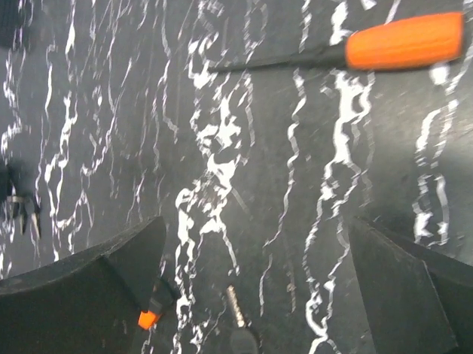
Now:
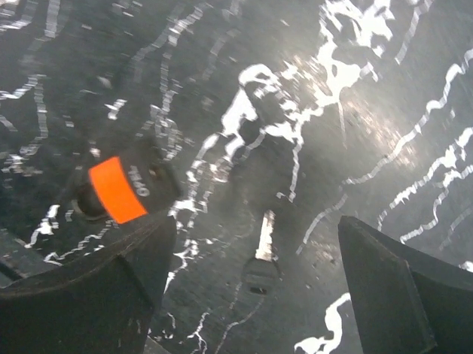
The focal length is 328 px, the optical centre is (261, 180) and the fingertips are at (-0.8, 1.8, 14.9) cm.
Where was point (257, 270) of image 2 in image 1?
[240, 339]
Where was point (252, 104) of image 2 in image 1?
[188, 215]
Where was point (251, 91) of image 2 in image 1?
[184, 209]
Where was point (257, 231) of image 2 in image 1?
[228, 305]
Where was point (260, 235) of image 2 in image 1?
[231, 307]
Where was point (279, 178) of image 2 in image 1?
[224, 260]
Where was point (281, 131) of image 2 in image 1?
[210, 227]
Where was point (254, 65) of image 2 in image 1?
[179, 192]
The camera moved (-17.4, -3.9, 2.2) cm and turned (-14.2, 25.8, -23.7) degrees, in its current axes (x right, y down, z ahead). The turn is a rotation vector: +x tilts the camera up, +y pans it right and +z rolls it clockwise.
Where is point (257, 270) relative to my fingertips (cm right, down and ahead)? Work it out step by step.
Match in image 1: (240, 339)
Lens distortion: small
Without the rotation = (240, 339) rotated by (14.2, -25.8, 23.7) degrees = (33, 212)
Shift in x = 33 − 257 = -224 px
Pixels from centre = 33 − 261 = -228 px
Depth = (focal length × move right − pixels from centre × move ahead) ÷ shift = (328 × (-17.4) − (-228) × 2.2) ÷ (-224) = (-5707.2 − (-501.6)) ÷ (-224) = -5205.6 ÷ (-224) = 23.2 cm
Right of the camera = (x − centre x) × depth ÷ focal length = (257 − 261) × 23.2 ÷ 328 = -0.3 cm
Down from the camera = (y − centre y) × depth ÷ focal length = (270 − 180) × 23.2 ÷ 328 = 6.4 cm
From the fingertips = (right, down, depth) − fingertips = (-0.3, 6.4, 23.2) − (-0.8, 1.8, 14.9) = (0.5, 4.6, 8.3) cm
If I closed now, would that point be between the fingertips? no
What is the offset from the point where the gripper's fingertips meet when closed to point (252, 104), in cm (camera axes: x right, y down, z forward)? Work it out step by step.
Match in image 1: (188, 215)
Lens distortion: small
Without the rotation = (188, 215) rotated by (14.2, -25.8, 23.7) degrees = (11, 55)
Shift in x = 11 − 252 = -241 px
Pixels from centre = 11 − 261 = -250 px
Depth = (focal length × move right − pixels from centre × move ahead) ÷ shift = (328 × (-17.4) − (-250) × 2.2) ÷ (-241) = (-5707.2 − (-550)) ÷ (-241) = -5157.2 ÷ (-241) = 21.4 cm
Right of the camera = (x − centre x) × depth ÷ focal length = (252 − 261) × 21.4 ÷ 328 = -0.6 cm
Down from the camera = (y − centre y) × depth ÷ focal length = (104 − 180) × 21.4 ÷ 328 = -5.0 cm
From the fingertips = (right, down, depth) − fingertips = (-0.6, -5.0, 21.4) − (-0.8, 1.8, 14.9) = (0.2, -6.8, 6.5) cm
If I closed now, would that point be between the fingertips? no
